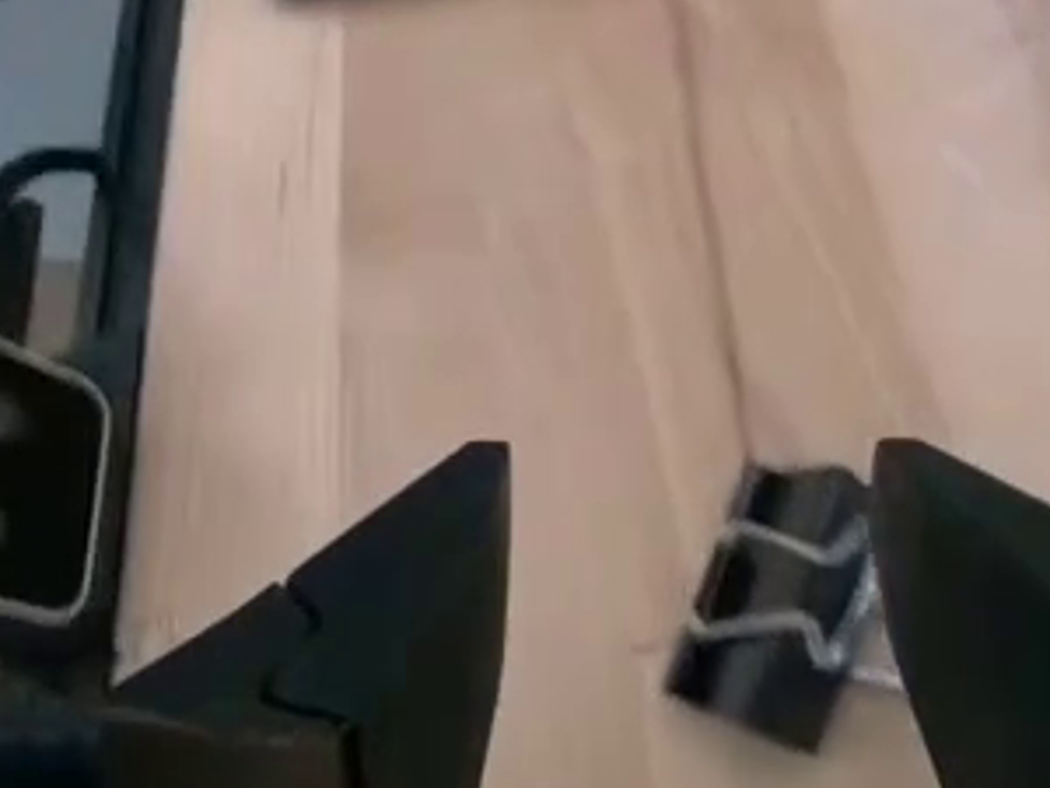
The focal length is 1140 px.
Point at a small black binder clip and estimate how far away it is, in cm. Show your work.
Pixel: (785, 600)
Endpoints: (756, 729), (857, 476)
Span in the image = sqrt((857 - 756)^2 + (729 - 476)^2) = 272 px
Actual span: about 3.2 cm
Depth = focal length * actual span / span in the image = 1140 * 3.2 / 272 = 13.4 cm
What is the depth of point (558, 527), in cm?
16.3
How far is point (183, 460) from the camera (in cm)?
19.6
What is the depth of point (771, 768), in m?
0.14
